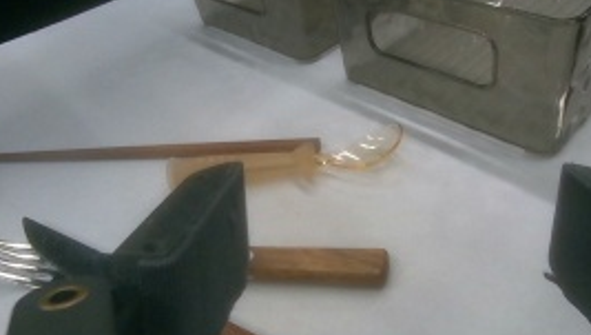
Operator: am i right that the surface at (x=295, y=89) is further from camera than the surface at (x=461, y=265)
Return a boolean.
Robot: True
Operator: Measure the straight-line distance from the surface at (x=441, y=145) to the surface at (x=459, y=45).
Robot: Approximately 79 mm
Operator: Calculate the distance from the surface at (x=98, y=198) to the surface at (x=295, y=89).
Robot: Approximately 139 mm
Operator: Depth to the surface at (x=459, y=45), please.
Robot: Approximately 295 mm
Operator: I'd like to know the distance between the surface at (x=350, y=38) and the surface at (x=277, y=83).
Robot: Approximately 69 mm
